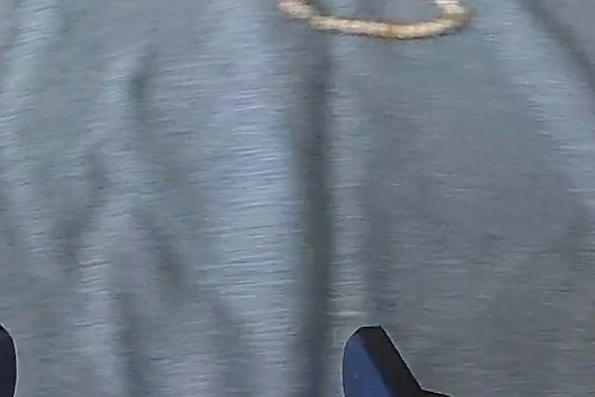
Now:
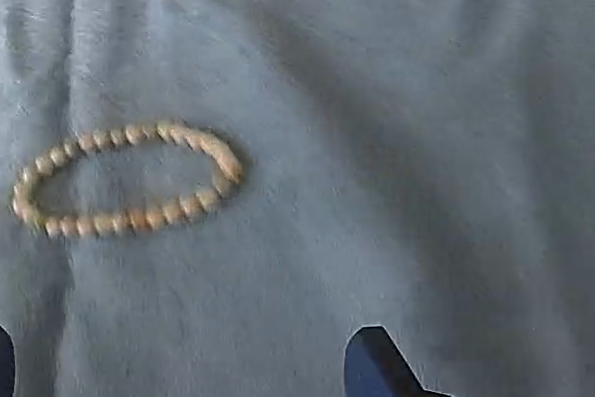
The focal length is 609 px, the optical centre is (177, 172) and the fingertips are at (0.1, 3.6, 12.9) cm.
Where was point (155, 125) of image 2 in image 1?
out of view
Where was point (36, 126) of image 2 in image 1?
out of view
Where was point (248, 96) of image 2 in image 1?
out of view
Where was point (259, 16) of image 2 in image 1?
out of view
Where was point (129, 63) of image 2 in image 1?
out of view
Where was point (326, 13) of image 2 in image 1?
out of view
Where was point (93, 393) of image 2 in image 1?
[368, 133]
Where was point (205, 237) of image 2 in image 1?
[439, 48]
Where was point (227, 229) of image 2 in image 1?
[455, 47]
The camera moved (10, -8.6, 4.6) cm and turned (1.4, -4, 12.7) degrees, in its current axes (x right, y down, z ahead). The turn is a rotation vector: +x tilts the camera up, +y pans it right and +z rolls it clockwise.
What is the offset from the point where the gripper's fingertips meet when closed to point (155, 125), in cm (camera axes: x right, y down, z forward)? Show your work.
In image 1: out of view, so can't triangulate
Depth ~ 19.7 cm
Right of the camera = (x - centre x) * depth / focal length = (155 - 177) * 19.7 / 609 = -0.7 cm
Down from the camera = (y - centre y) * depth / focal length = (125 - 172) * 19.7 / 609 = -1.5 cm
From the fingertips = (right, down, depth) - fingertips = (-0.7, -1.5, 19.7) - (0.1, 3.6, 12.9) = (-0.8, -5.1, 6.8) cm
Between the fingers? no
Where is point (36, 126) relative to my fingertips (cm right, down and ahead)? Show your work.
In image 1: out of view, so can't triangulate
Depth ~ 21.8 cm
Right of the camera ~ -5.2 cm
Down from the camera ~ -1.7 cm
From the fingertips = (right, down, depth) - fingertips = (-5.2, -1.7, 21.8) - (0.1, 3.6, 12.9) = (-5.3, -5.3, 8.9) cm
Between the fingers? no
